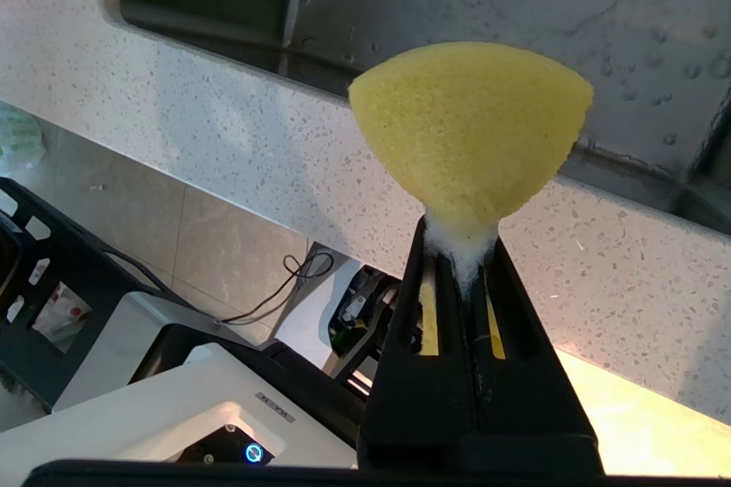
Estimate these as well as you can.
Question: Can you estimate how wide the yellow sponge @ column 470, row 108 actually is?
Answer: 4.3 centimeters

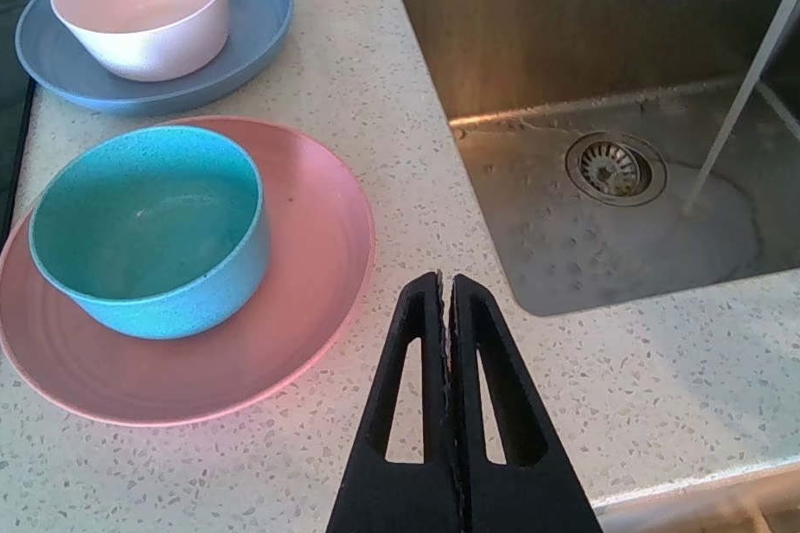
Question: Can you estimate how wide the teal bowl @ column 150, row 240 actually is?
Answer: 11.5 centimeters

